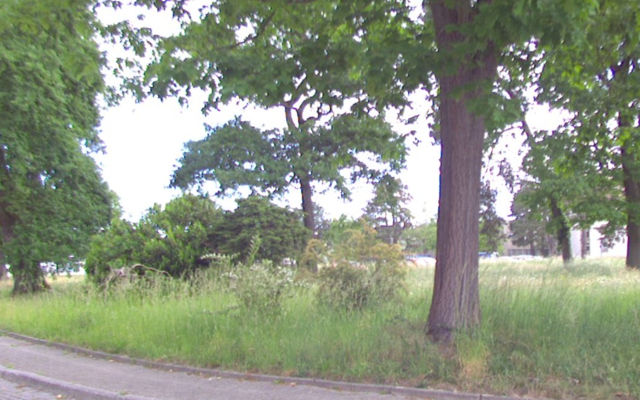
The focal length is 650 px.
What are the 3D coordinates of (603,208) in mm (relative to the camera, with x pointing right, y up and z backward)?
(14326, -402, -31888)

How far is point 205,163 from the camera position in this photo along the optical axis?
91.7 feet

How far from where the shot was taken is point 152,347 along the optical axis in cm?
969

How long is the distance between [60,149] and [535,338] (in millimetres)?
20788

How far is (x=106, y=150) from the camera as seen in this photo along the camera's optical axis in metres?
59.2

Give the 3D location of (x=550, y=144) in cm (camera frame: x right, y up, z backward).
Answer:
(1221, 284, -3375)

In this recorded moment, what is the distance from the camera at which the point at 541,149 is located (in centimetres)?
3922

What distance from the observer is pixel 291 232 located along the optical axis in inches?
805

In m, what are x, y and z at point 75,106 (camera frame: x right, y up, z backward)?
(-10.90, 4.04, -30.21)

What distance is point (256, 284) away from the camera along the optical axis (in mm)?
10935

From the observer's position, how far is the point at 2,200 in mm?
25923

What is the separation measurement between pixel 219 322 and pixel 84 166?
21.0m

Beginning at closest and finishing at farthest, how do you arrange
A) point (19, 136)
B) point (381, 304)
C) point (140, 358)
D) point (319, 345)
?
1. point (319, 345)
2. point (140, 358)
3. point (381, 304)
4. point (19, 136)

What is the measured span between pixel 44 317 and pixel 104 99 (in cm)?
914

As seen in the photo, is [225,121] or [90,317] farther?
[225,121]

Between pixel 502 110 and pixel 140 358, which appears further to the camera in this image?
pixel 140 358

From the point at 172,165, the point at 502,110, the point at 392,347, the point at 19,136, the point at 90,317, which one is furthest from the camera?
the point at 172,165

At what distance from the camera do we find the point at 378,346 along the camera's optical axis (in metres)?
8.43

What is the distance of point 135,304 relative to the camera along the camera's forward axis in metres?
13.6

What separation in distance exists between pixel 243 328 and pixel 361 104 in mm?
3661

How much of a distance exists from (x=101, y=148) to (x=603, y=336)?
55752 millimetres

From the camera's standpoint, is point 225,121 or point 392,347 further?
point 225,121

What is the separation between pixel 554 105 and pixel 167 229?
13851 mm
